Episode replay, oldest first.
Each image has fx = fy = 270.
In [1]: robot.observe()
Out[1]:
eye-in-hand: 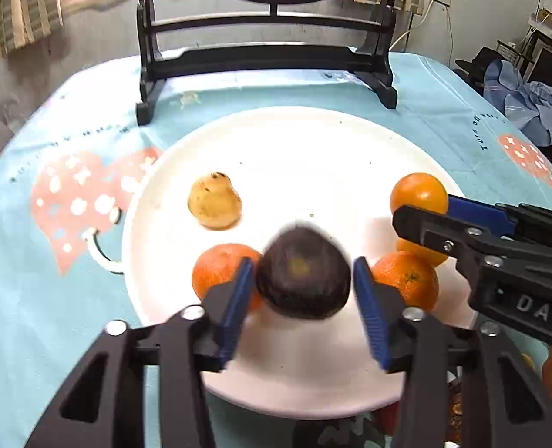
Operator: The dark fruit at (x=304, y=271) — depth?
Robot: 105mm.
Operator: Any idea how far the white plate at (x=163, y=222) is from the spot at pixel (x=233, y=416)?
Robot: Around 138mm, point to point.
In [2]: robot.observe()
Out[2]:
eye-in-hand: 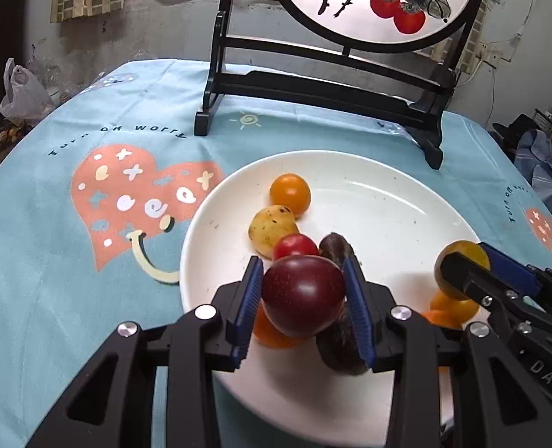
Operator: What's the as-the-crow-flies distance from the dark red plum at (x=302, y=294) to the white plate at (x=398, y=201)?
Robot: About 200mm.
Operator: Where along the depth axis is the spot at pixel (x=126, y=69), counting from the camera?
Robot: I'd estimate 407mm.
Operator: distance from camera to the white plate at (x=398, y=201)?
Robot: It's about 259mm away.
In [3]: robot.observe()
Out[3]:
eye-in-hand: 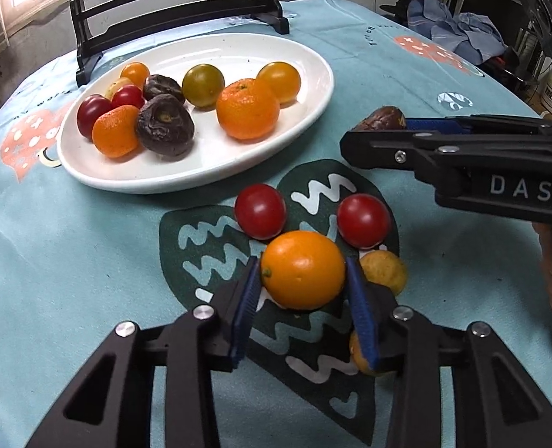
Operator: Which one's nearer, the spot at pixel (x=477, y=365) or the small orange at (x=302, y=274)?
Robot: The spot at pixel (x=477, y=365) is closer.
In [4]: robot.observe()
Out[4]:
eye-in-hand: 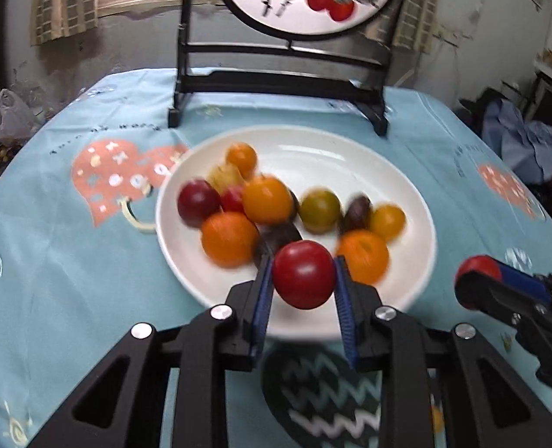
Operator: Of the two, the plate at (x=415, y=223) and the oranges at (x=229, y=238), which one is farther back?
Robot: the plate
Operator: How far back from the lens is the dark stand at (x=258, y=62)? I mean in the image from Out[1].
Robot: The dark stand at (x=258, y=62) sits about 321mm away.
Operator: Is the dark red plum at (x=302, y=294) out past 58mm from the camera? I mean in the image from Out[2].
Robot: yes
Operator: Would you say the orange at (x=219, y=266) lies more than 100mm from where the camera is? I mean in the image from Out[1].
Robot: yes
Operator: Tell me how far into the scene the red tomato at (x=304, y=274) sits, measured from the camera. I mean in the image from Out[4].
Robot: 109mm.
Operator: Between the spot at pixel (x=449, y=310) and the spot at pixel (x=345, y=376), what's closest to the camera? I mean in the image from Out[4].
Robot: The spot at pixel (x=345, y=376) is nearer.
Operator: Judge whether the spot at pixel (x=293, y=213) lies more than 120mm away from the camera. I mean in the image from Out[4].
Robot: yes
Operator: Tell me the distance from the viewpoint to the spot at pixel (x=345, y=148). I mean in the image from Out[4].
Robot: Roughly 314mm.
